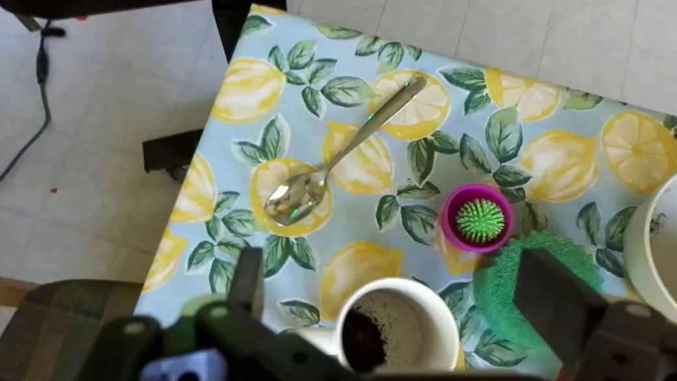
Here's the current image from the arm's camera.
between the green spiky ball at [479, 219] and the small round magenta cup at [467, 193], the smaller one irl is the green spiky ball.
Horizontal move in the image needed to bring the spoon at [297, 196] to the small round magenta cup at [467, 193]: right.
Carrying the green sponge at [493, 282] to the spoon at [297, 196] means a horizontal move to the left in the frame.
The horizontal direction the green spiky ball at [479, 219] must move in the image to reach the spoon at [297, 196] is left.
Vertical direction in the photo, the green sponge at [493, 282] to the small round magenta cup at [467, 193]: up.
